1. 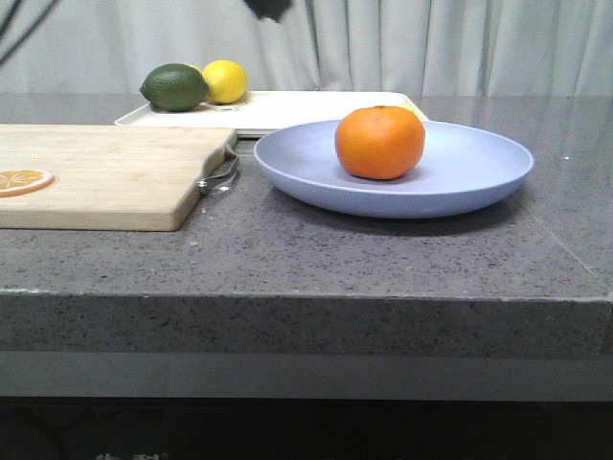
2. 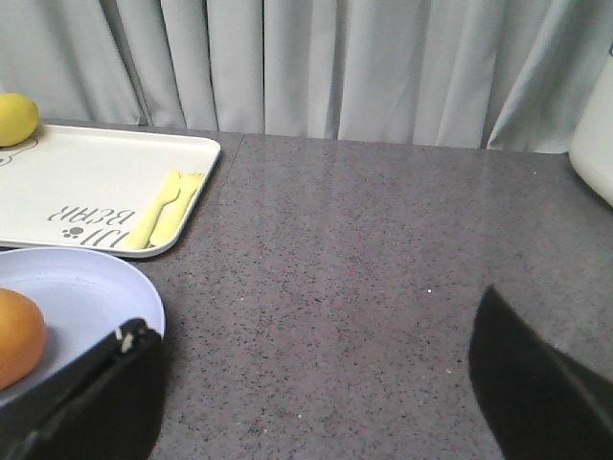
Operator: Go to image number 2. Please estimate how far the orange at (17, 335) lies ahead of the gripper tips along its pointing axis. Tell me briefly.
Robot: Around 17.0 cm to go.
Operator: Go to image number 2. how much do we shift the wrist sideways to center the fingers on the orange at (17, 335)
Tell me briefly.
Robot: 19.4 cm to the left, roughly.
